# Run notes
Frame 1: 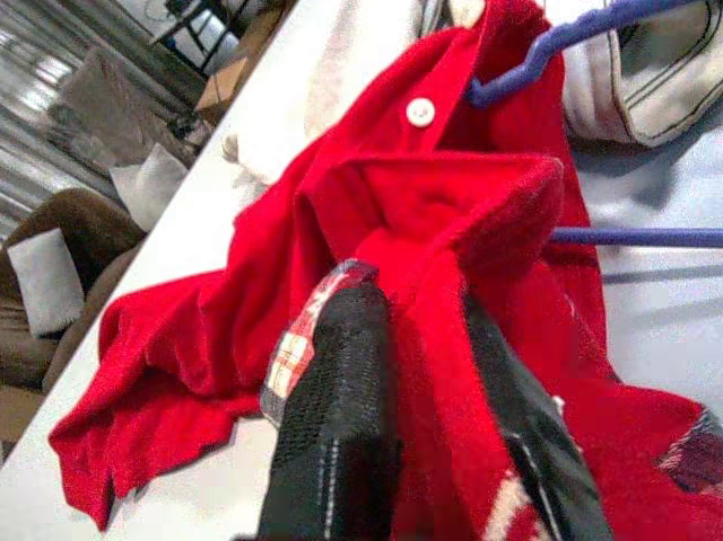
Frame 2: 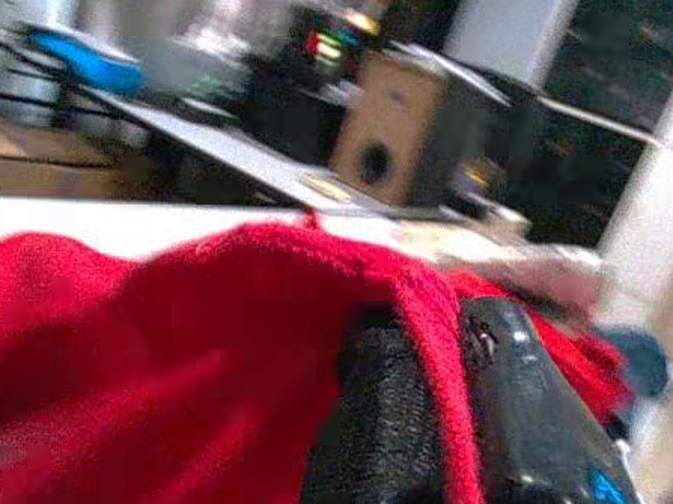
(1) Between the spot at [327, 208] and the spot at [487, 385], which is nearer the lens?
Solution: Going with the spot at [487, 385].
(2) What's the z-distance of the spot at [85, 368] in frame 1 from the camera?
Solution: Estimated at 55.6 centimetres.
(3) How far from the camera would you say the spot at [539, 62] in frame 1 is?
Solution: 13.8 centimetres or so.
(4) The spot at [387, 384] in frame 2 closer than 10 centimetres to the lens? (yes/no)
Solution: Yes.
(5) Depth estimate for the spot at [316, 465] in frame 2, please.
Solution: Roughly 6.6 centimetres from the viewpoint.
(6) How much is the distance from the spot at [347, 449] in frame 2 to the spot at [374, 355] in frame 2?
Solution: Around 1.2 centimetres, point to point.
